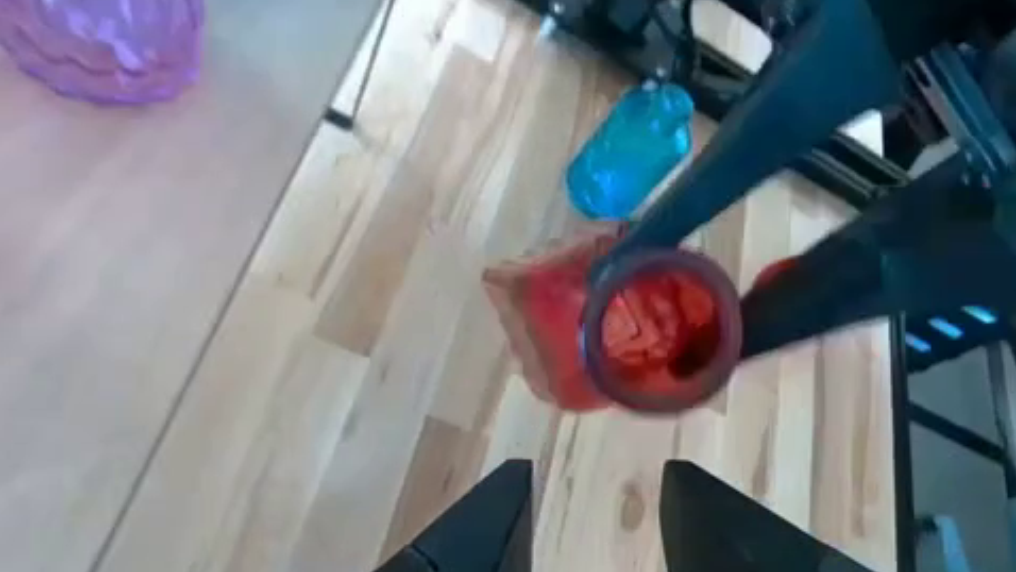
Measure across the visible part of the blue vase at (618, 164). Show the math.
True span ≈ 11.4 cm
Edges: (579, 207), (685, 93)
Span in the image = sqrt((685 - 579)^2 + (207 - 93)^2) = 156 px
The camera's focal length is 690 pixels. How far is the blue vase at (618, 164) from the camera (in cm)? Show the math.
Depth = focal length * true span / span in the image = 690 * 11.4 / 156 = 50.4 cm
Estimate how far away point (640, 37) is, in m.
0.619
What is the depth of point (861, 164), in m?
0.728
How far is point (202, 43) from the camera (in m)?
0.281
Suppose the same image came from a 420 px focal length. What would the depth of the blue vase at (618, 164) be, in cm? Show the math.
Depth = focal length * true span / span in the image = 420 * 11.4 / 156 = 30.7 cm
